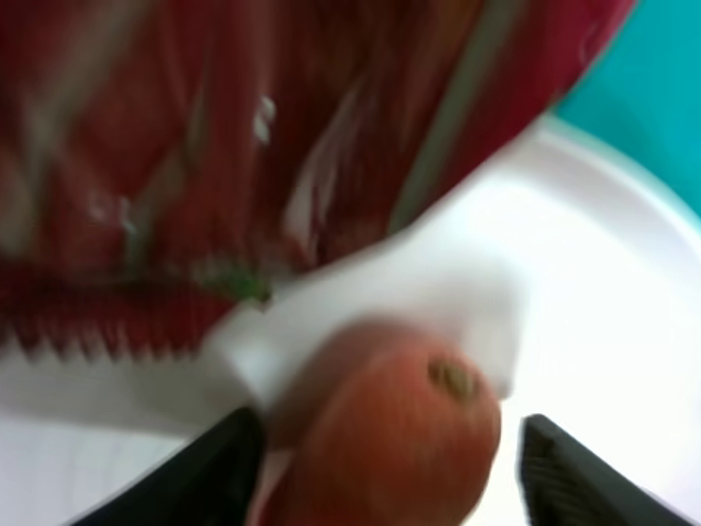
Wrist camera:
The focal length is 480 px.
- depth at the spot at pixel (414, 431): 8.1 centimetres
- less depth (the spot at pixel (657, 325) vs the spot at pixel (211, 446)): the spot at pixel (211, 446)
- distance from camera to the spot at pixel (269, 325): 9.1 centimetres
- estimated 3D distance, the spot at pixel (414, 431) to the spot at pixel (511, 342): 3.1 centimetres
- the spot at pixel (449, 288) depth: 9.1 centimetres
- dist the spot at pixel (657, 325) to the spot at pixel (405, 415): 6.2 centimetres
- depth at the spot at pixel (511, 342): 9.8 centimetres
